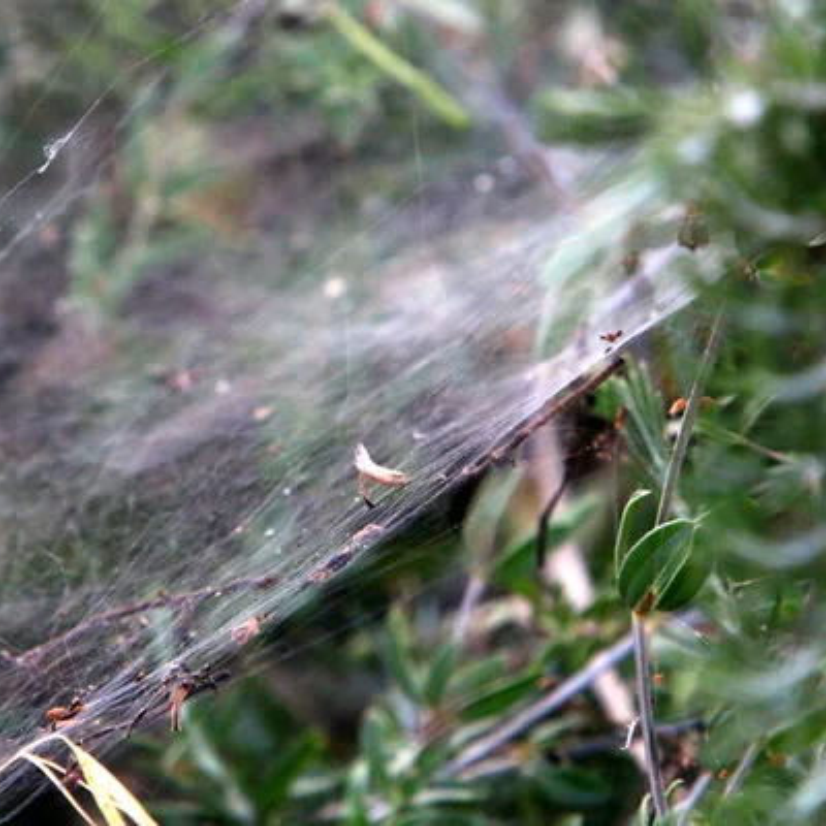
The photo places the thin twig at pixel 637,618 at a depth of 37 centimeters.
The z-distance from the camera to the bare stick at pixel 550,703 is 47 centimeters.
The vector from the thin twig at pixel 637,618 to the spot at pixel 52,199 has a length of 32 centimeters.
